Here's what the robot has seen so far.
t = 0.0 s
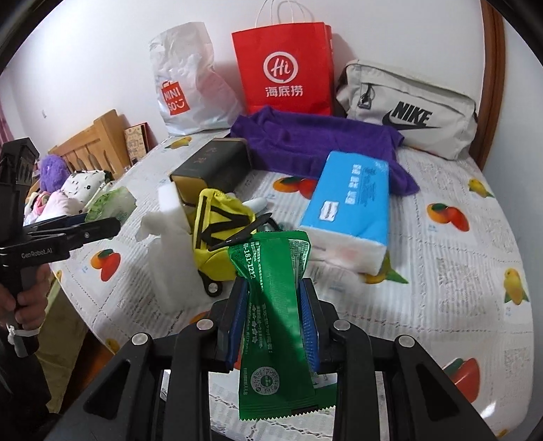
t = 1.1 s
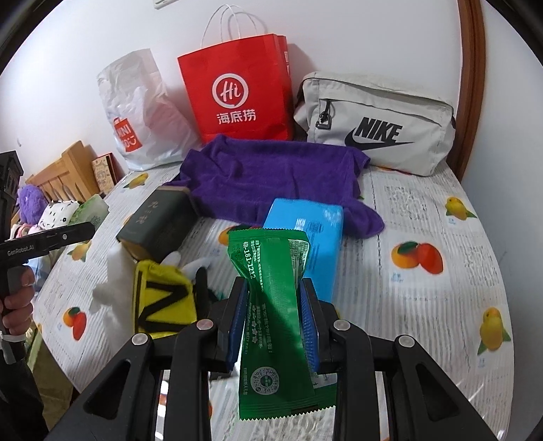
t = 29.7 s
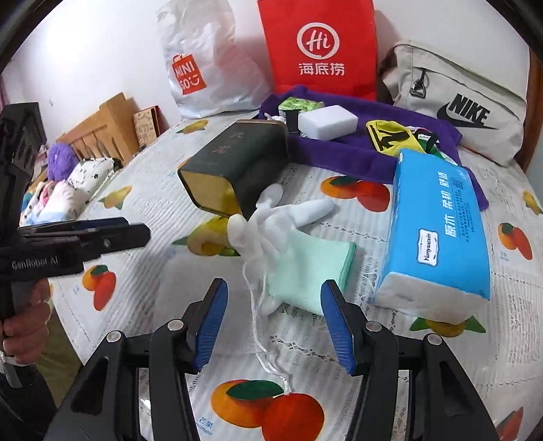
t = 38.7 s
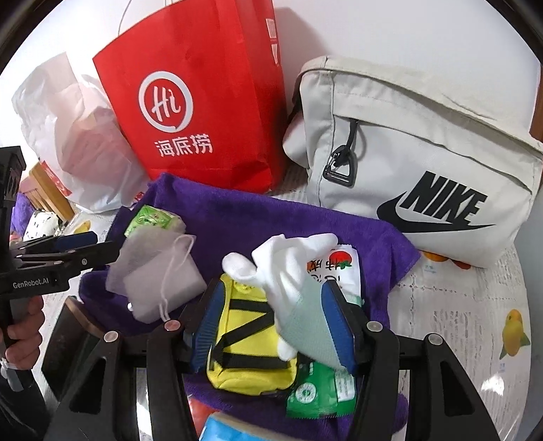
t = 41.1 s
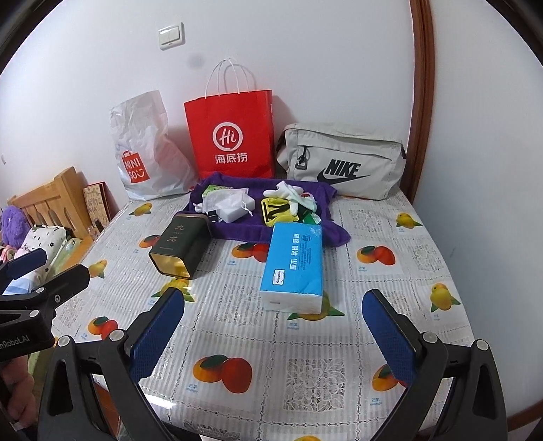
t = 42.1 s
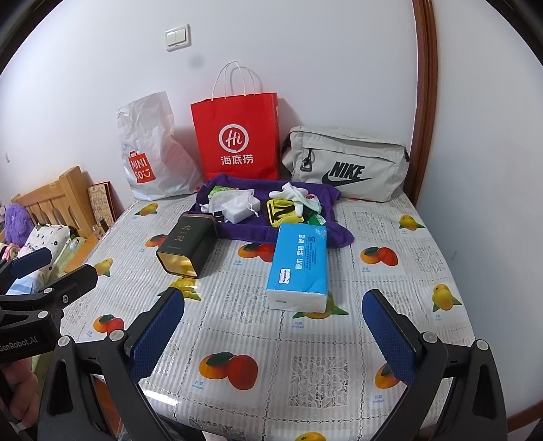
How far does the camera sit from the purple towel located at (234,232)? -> 45.5 centimetres
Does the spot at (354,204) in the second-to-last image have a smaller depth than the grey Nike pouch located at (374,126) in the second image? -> no
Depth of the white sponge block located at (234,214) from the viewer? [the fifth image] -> 47.7 centimetres
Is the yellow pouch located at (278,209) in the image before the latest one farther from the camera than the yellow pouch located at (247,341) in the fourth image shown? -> yes
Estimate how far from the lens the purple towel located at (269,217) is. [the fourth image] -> 25.0 centimetres
